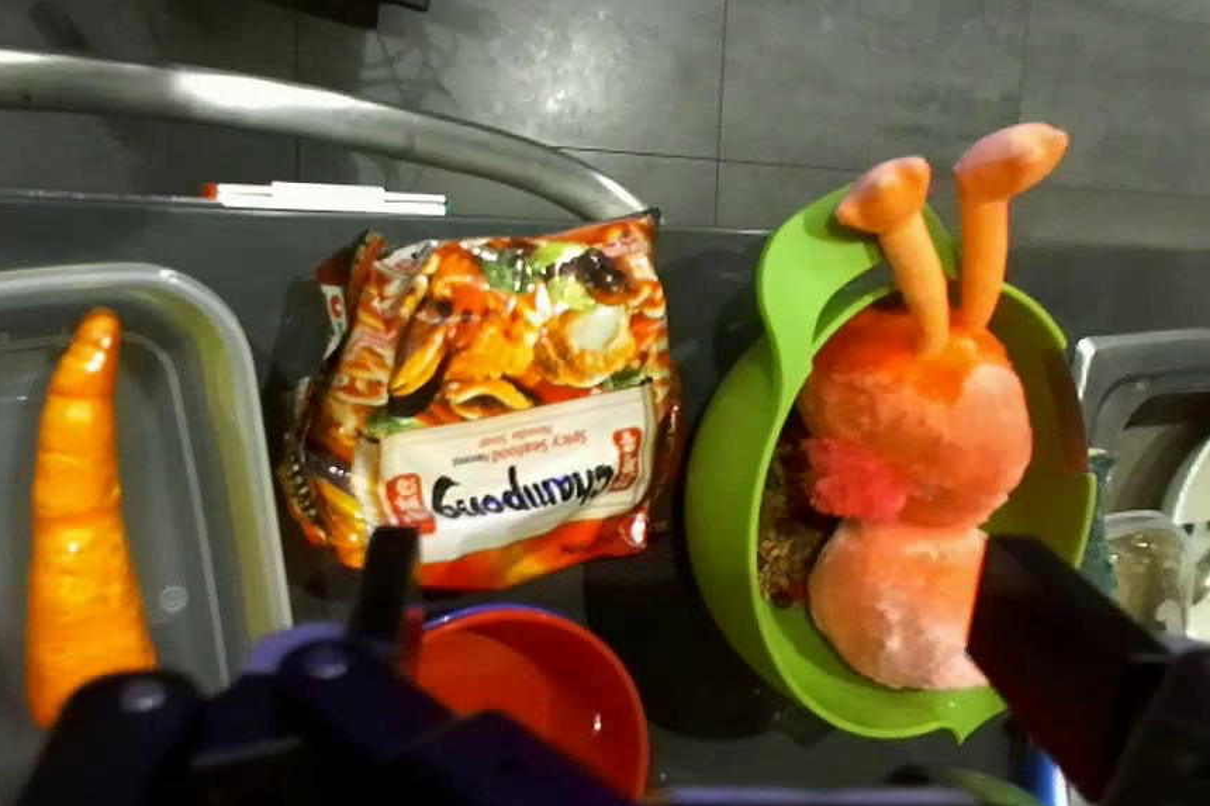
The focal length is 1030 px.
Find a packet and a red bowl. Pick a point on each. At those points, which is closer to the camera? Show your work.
Packet: pixel (484, 424), depth ~ 36.9 cm
Red bowl: pixel (508, 660), depth ~ 40.8 cm
Compare the depths: 36.9 < 40.8
Closer: packet
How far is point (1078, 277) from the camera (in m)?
0.55
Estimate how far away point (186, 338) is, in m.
0.33
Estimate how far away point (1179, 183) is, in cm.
198.4
